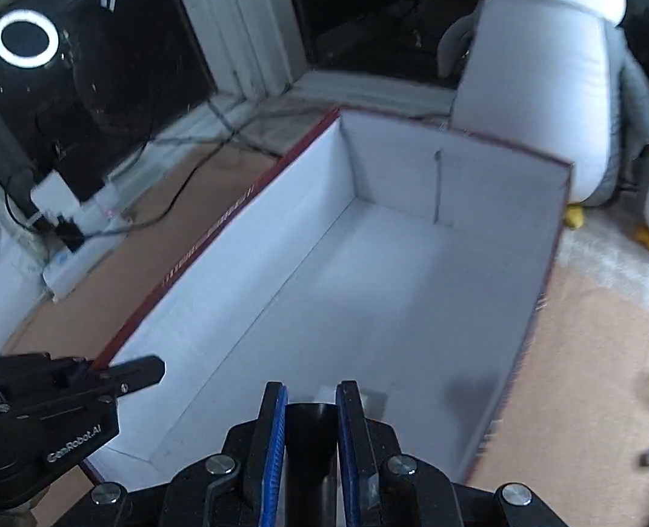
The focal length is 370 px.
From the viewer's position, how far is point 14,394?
5.47 inches

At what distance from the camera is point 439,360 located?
0.811ft

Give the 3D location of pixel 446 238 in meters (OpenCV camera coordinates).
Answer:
(0.106, -0.023, 0.315)

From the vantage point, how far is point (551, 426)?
0.652ft

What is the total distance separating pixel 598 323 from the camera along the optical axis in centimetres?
23.6

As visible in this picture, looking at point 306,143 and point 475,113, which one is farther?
point 475,113

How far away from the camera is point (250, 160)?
1.474ft

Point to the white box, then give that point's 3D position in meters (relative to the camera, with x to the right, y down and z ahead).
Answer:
(436, 264), at (0.092, 0.000, 0.299)

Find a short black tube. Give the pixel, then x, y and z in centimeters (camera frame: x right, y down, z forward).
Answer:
(310, 488), at (-0.4, 6.8, 9.9)

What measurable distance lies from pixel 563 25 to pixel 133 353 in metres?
0.38

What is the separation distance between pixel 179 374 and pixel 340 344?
0.385ft

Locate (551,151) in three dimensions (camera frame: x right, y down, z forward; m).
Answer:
(0.187, -0.097, 0.260)

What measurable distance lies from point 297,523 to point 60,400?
0.392ft

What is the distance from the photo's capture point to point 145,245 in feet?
1.28

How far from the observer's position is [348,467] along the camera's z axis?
0.08 meters

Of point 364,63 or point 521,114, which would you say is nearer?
point 521,114

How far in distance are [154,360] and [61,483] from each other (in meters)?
0.18

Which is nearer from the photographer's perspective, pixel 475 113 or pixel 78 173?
pixel 475 113

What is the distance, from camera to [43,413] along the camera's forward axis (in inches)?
4.60
